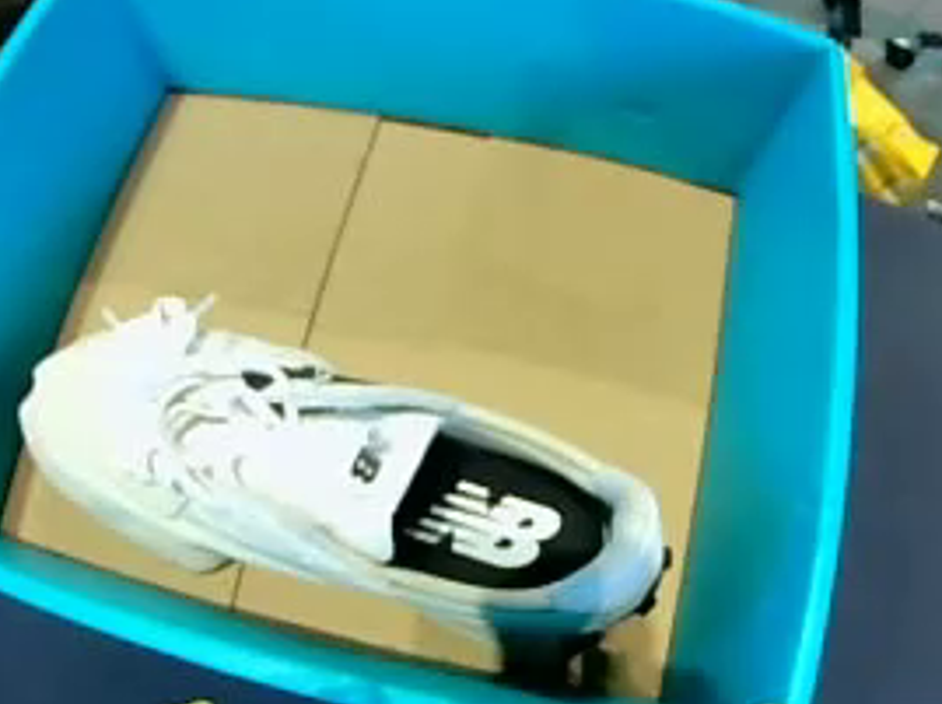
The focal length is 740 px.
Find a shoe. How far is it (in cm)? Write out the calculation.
Pixel: (215, 446)
Edge pixels: (307, 577), (383, 385)
Apparent size = √((383 − 307)² + (577 − 385)²) = 206 px
Actual size ≈ 7.3 cm
Distance = focal length × actual size / apparent size = 740 × 7.3 / 206 = 26.2 cm
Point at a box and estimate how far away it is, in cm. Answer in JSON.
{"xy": [653, 78], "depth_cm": 32.2}
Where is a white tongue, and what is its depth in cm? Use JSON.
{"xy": [341, 467], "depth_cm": 24.2}
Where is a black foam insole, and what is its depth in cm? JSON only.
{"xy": [488, 520], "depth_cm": 30.6}
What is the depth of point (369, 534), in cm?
23.3
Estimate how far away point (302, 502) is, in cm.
24.2
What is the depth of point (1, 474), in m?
0.332
